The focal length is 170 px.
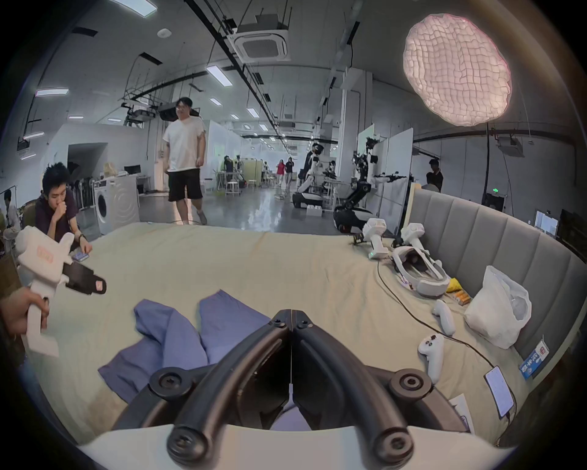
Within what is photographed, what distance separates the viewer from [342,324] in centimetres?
38.5

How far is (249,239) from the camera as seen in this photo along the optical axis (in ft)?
2.785

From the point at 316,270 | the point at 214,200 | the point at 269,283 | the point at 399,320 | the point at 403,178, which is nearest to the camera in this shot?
the point at 399,320

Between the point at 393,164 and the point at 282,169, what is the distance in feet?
14.958

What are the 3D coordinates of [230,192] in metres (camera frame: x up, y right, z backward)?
(1.402, -2.052, -5.333)

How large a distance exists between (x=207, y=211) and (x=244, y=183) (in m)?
3.143

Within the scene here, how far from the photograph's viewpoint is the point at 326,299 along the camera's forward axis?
18.78 inches

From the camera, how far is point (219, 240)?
79.9 centimetres

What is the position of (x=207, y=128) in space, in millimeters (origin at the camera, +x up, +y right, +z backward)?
(4127, -3346, -5374)

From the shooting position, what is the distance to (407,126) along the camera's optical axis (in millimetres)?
5258

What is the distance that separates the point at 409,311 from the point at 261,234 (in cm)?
78.1

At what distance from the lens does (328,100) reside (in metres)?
5.322

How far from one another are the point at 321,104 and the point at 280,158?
2.869 metres

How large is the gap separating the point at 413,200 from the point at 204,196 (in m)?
5.437

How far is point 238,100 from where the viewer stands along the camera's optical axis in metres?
5.313

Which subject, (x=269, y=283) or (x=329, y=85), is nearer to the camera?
(x=269, y=283)

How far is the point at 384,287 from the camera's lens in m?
0.535

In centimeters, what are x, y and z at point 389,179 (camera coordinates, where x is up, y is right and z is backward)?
(82.9, 141.3, -223.7)

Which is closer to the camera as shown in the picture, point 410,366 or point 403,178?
point 410,366

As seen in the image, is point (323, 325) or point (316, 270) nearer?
point (323, 325)

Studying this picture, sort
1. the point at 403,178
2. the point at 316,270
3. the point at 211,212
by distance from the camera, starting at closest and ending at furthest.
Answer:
the point at 316,270
the point at 403,178
the point at 211,212

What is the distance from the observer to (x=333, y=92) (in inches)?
196.21

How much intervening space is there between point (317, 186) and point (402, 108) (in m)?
5.415
